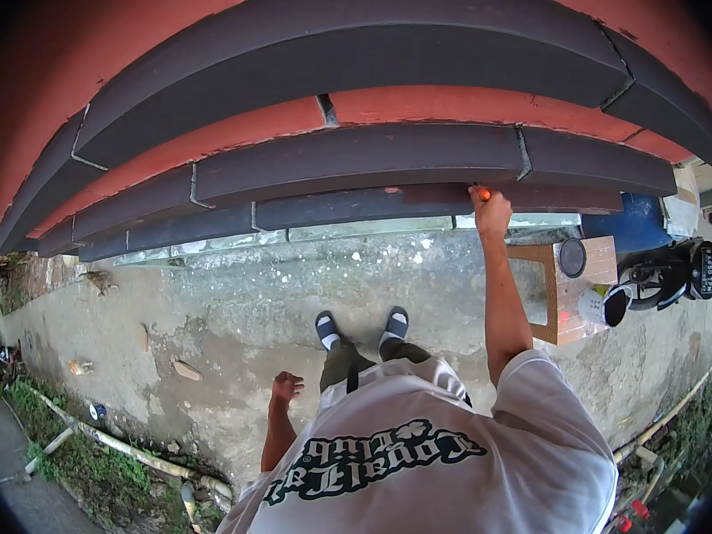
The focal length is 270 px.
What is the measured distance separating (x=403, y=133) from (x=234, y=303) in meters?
1.51

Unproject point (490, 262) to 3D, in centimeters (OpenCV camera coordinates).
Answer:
(25.6, -1.0, 47.5)

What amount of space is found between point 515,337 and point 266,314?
1.43m

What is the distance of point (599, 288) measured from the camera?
32.46 inches

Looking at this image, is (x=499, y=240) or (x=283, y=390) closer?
(x=499, y=240)

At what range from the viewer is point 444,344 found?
143.8 cm

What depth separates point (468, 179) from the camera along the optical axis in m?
0.66

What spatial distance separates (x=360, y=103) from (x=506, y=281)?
1.261 ft

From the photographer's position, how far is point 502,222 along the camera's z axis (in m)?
0.51

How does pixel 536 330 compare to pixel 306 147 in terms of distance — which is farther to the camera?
pixel 536 330

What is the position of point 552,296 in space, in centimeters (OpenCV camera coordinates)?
(86.2, 12.7, 96.7)

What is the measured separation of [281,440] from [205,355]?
1461 millimetres

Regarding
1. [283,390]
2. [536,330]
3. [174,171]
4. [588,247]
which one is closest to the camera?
[174,171]

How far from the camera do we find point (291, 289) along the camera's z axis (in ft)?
5.03

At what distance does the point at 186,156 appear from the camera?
426mm

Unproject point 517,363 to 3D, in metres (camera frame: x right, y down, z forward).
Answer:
(0.229, 0.137, 0.321)

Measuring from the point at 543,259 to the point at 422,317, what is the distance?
71.7 cm

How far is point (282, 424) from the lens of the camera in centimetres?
52.4

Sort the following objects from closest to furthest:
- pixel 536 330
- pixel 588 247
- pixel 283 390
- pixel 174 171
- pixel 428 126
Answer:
pixel 428 126, pixel 174 171, pixel 283 390, pixel 588 247, pixel 536 330

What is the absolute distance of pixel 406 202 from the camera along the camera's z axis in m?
0.68

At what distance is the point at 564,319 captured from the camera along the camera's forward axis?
35.88 inches

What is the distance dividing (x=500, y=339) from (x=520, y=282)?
3.973 feet

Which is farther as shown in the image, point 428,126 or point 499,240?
point 499,240
